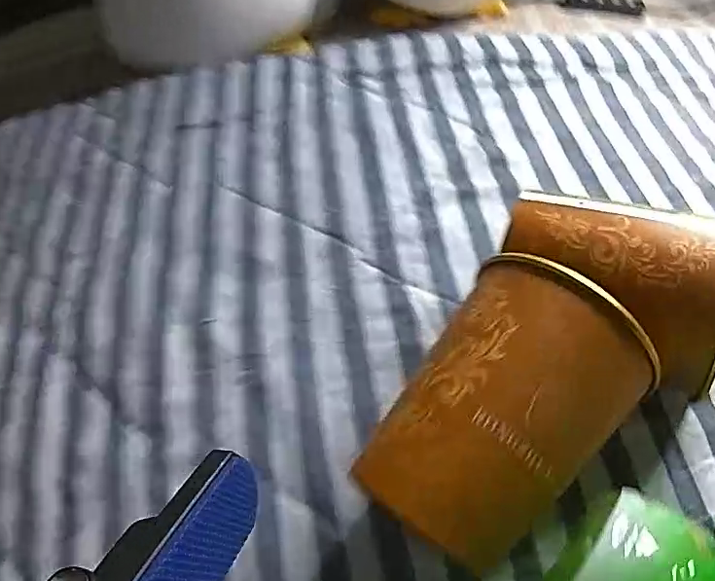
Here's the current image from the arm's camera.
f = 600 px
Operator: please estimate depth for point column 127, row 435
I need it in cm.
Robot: 23.4
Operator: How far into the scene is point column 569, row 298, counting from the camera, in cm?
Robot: 17.0
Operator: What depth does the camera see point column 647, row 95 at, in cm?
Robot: 33.3
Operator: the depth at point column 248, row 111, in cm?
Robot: 35.2
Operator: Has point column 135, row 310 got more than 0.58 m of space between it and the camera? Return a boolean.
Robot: false
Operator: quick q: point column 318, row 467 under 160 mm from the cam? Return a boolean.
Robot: false
